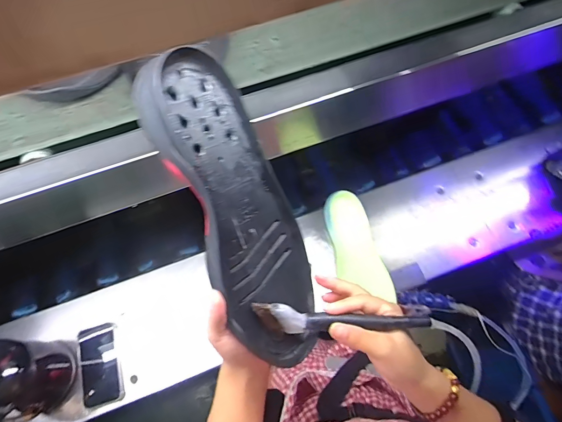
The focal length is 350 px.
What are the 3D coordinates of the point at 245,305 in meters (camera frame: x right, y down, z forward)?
(-0.036, 0.095, 0.349)

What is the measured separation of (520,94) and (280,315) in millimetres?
1001

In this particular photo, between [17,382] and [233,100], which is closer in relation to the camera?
[233,100]

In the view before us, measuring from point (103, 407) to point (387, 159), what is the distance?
86.0cm

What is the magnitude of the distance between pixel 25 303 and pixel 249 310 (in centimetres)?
73.8

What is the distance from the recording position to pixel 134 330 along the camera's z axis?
73.5 centimetres

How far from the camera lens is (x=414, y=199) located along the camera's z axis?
845 mm

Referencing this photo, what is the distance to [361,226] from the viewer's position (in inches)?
30.53

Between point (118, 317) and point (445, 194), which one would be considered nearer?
point (118, 317)

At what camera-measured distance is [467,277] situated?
3.449ft

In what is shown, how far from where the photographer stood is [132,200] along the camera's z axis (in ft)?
2.826

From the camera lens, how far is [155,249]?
0.837 m

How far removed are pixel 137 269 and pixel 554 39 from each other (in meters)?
1.136

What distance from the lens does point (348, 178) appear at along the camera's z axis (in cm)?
92.6

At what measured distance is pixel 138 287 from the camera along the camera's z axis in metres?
0.763

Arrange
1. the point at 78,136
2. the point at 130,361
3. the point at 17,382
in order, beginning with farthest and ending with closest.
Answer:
the point at 130,361, the point at 17,382, the point at 78,136

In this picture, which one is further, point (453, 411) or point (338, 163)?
point (338, 163)

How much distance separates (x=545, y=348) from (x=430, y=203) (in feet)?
1.420

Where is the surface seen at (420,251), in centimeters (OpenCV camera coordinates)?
(33.0, 9.5, 82.1)

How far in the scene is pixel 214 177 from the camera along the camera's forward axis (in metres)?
0.331

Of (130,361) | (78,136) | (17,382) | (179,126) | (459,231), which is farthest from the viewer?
(459,231)

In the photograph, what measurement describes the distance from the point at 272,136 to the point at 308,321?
56.9cm

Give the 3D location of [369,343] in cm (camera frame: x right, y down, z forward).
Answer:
(8.5, 12.6, 33.2)
